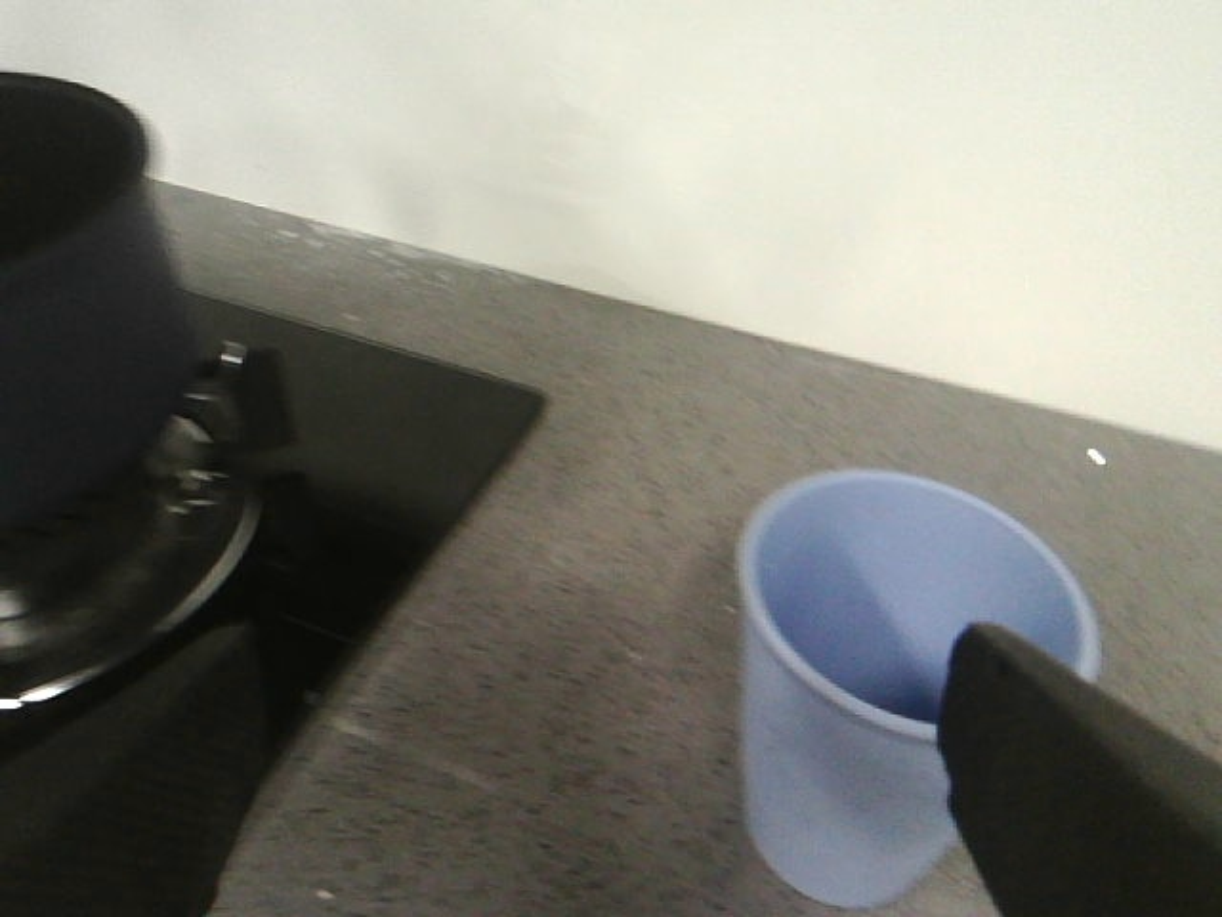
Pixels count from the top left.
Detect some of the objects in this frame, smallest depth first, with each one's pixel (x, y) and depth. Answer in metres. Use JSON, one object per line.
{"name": "light blue cup", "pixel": [858, 587], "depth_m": 0.267}
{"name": "black pot", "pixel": [98, 346], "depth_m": 0.273}

